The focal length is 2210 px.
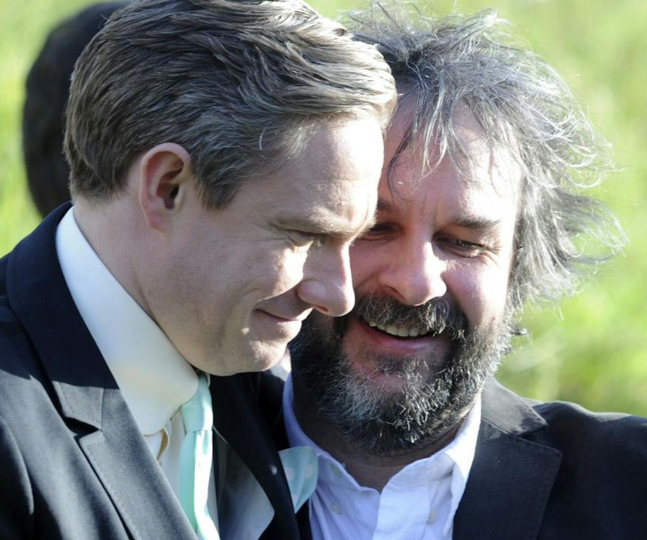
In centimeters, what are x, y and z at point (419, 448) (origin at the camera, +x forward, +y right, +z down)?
(531, 23, 43)

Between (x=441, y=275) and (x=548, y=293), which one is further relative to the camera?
(x=548, y=293)

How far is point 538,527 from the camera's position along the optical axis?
489cm

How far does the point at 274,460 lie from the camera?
4757mm

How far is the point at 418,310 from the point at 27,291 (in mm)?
1278

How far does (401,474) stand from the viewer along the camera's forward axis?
5.09m

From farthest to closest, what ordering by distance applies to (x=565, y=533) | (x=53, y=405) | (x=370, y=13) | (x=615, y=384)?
(x=615, y=384), (x=370, y=13), (x=565, y=533), (x=53, y=405)

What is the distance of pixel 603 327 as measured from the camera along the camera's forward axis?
45.6 ft

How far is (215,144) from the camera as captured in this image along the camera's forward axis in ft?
12.9

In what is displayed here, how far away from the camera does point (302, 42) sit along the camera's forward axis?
4078mm

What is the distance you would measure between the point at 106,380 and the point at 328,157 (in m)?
0.57

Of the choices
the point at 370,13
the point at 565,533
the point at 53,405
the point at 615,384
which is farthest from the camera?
the point at 615,384

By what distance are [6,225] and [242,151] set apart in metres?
6.15

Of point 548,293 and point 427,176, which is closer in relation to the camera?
point 427,176

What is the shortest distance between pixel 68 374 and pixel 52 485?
0.32 metres

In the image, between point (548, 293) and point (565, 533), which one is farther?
point (548, 293)

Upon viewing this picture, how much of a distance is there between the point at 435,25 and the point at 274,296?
1961 millimetres

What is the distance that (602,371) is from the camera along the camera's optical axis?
538 inches

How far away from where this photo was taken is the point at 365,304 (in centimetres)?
508

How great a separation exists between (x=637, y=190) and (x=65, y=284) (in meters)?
12.9

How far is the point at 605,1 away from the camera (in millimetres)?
21434

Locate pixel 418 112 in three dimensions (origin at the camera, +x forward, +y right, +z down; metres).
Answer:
(5.17, 0.22, -0.37)

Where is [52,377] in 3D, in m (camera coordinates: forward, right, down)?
(3.82, -0.47, 0.19)
